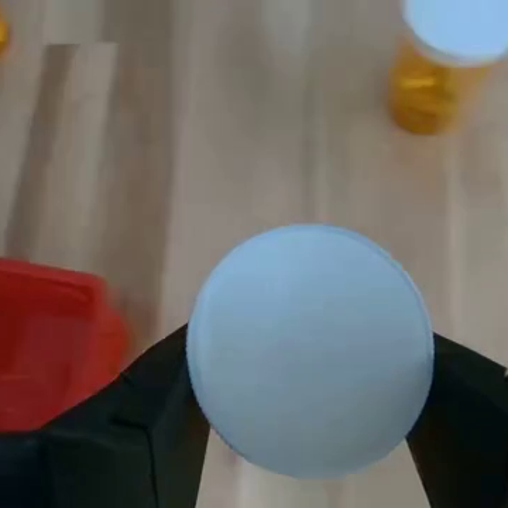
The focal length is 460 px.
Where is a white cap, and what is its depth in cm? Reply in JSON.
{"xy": [308, 346], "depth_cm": 8.2}
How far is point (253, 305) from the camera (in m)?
0.08
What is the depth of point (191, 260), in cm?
22.4
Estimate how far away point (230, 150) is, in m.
0.24
